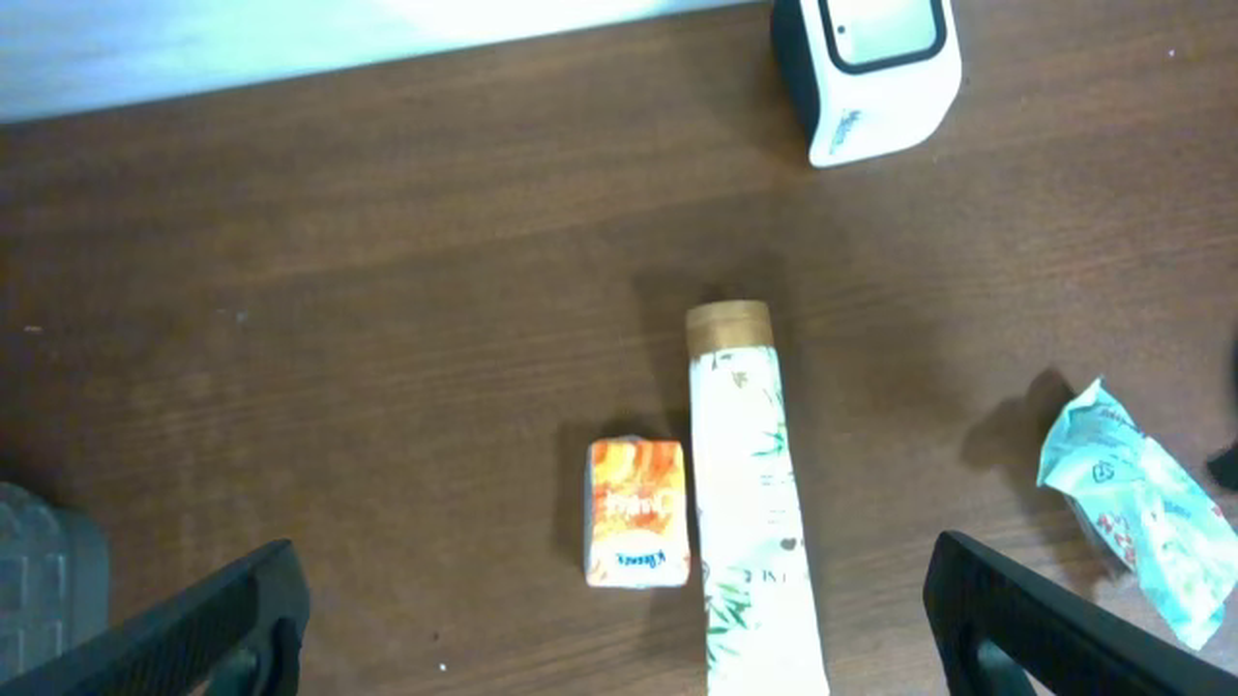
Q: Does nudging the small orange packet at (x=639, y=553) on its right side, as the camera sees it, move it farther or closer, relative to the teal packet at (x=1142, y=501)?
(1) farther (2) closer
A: (1) farther
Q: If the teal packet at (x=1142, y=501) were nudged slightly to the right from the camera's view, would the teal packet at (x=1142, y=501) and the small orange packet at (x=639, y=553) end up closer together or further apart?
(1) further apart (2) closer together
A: (1) further apart
